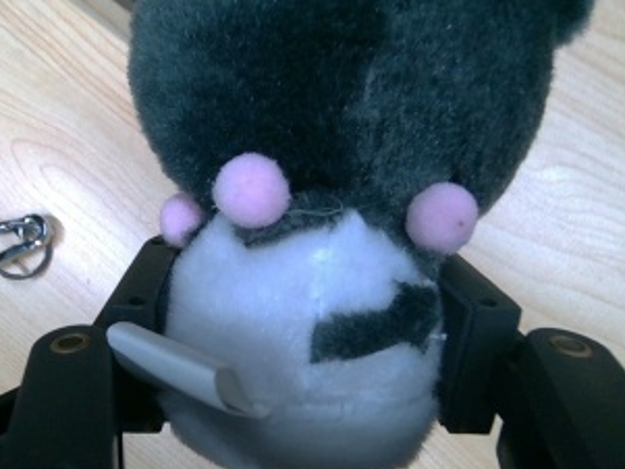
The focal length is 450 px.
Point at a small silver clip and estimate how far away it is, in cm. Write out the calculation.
Position in the image: (32, 229)
Opposite edges: (4, 223), (19, 279)
Span in pixels = √((19 - 4)² + (279 - 223)²) = 58 px
Physical span ≈ 3.1 cm
Depth = focal length · physical span / span in pixels = 450 · 3.1 / 58 = 24.1 cm
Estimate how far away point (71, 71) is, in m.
0.235
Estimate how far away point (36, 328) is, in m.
0.238
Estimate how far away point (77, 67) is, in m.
0.235
